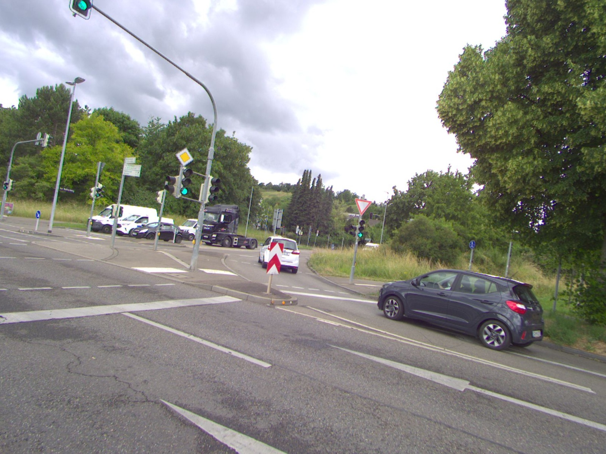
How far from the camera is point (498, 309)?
754 cm

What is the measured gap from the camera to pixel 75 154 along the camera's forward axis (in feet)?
148

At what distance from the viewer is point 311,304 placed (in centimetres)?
942

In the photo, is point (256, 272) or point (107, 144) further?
point (107, 144)

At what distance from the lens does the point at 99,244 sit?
18030mm

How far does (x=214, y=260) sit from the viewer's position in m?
17.9

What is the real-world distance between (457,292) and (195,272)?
313 inches

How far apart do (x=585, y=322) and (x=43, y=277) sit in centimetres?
1377

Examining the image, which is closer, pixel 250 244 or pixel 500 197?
pixel 500 197

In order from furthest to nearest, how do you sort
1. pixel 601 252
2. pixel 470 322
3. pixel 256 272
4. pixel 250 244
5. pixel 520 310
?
pixel 250 244
pixel 256 272
pixel 601 252
pixel 470 322
pixel 520 310

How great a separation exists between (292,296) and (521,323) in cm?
507

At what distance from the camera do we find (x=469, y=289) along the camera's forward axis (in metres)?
8.29

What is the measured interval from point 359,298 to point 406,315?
4251mm

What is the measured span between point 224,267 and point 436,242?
16941 millimetres

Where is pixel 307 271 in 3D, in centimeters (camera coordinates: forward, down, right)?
(2116, 245, 25)

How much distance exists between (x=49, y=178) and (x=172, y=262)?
133 feet

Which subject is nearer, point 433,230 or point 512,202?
point 512,202

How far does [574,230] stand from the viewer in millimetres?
10768

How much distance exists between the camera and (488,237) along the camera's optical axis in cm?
3145

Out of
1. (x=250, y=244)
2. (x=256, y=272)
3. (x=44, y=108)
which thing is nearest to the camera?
(x=256, y=272)

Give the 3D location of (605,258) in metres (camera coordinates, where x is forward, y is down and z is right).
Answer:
(10.40, 0.84, 8.34)

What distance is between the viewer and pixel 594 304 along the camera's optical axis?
9908 millimetres

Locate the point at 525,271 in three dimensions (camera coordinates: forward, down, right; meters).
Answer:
(28.21, 3.22, 16.75)
